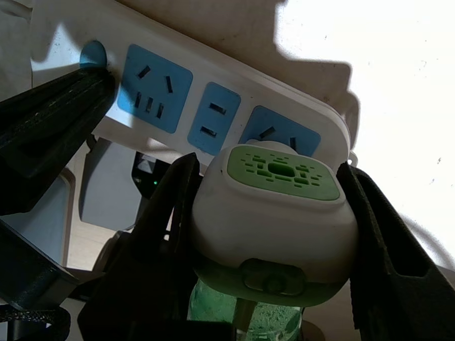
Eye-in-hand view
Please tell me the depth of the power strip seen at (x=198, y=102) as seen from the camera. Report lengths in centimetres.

About 17.8 centimetres

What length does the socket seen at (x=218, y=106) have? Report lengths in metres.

About 0.039 metres

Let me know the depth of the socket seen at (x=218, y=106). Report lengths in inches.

About 7.0 inches

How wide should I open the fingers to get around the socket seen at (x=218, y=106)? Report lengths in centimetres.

About 2.1 centimetres

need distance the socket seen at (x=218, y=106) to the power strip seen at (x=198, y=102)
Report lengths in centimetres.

About 1.1 centimetres

